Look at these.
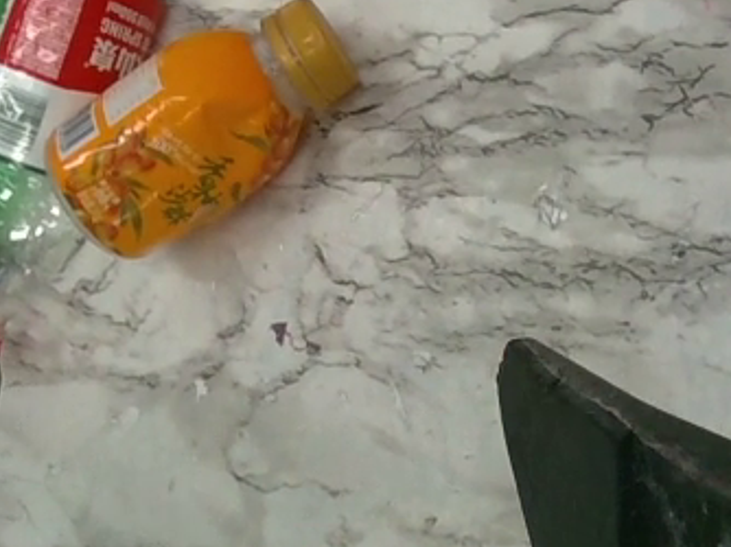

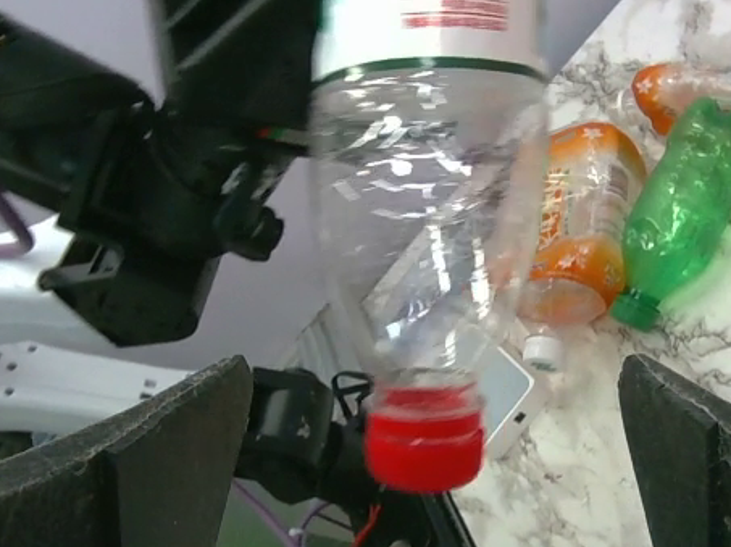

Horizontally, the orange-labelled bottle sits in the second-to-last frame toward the left.
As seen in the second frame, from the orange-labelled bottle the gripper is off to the left.
